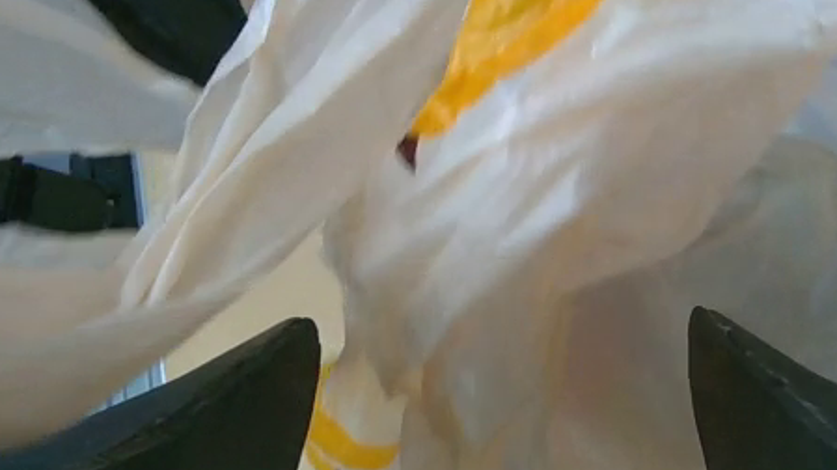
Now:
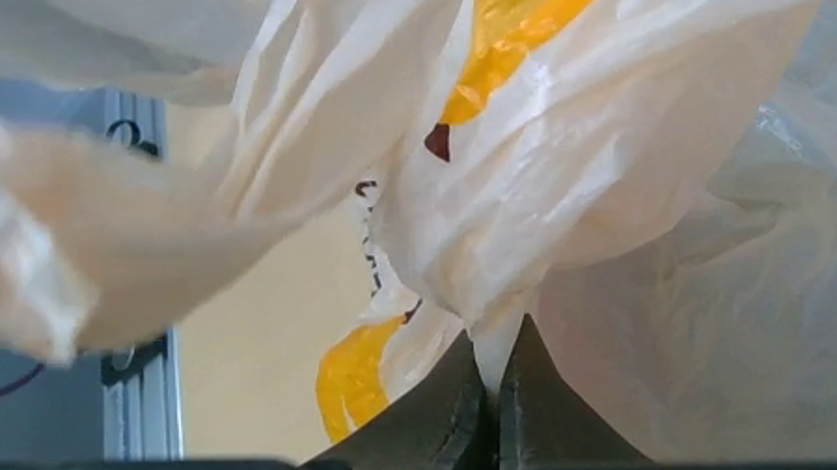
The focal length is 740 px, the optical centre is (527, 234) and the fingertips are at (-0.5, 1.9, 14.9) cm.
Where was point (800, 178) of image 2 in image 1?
[806, 154]
